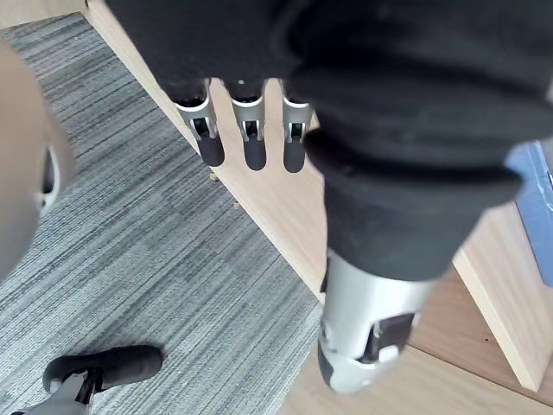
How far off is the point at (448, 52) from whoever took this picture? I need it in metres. Looks like 0.034 metres.
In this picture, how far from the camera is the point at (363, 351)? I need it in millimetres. Maybe 65 millimetres.
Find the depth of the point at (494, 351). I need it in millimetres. 396 millimetres from the camera.
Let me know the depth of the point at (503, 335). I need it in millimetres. About 290 millimetres from the camera.
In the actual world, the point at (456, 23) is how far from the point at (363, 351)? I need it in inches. That's roughly 2.6 inches.
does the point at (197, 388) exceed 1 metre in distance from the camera No.
